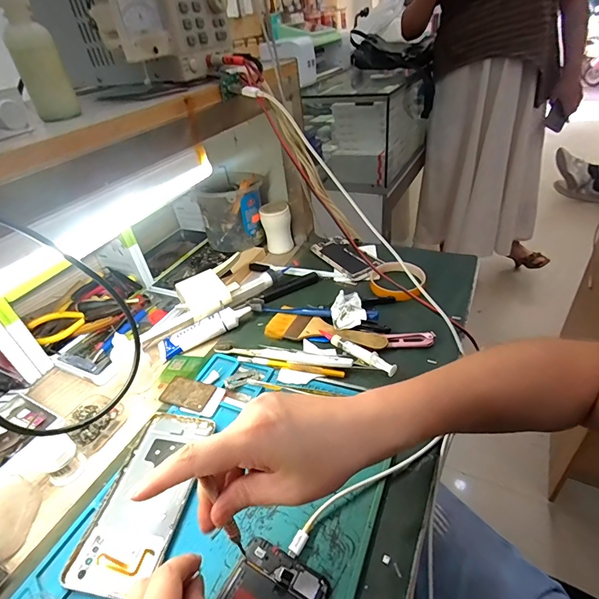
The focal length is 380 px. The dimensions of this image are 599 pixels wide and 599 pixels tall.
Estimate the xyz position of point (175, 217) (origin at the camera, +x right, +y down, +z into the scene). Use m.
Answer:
(-0.261, -0.173, 0.789)

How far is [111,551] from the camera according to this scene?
1.035 ft

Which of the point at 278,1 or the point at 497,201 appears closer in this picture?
the point at 497,201

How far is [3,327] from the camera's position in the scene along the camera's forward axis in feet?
1.490

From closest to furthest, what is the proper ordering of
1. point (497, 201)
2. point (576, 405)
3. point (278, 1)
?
point (576, 405), point (497, 201), point (278, 1)

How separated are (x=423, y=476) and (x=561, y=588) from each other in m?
0.326

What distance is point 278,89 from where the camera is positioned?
47.1cm

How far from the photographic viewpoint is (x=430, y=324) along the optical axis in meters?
0.491

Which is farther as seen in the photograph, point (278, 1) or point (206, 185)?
point (278, 1)

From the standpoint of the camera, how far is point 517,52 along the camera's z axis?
4.007 ft

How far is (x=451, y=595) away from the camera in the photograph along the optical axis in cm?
48.6

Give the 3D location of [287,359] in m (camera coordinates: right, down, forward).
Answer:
(-0.014, 0.074, 0.466)

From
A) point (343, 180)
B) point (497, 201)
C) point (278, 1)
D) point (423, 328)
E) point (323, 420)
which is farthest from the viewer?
point (278, 1)

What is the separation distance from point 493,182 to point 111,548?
1646 millimetres

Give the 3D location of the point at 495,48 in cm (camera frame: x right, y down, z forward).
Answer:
(66.0, -84.6, 126.6)

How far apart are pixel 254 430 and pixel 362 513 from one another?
0.513ft

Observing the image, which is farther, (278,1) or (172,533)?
(278,1)

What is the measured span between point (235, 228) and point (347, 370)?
0.349 m

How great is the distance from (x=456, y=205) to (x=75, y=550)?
5.367 feet

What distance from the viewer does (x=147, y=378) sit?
1.564 ft

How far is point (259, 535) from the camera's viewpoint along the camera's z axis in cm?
31.6

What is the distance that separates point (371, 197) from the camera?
1.244 metres

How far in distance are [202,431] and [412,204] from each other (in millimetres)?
1616
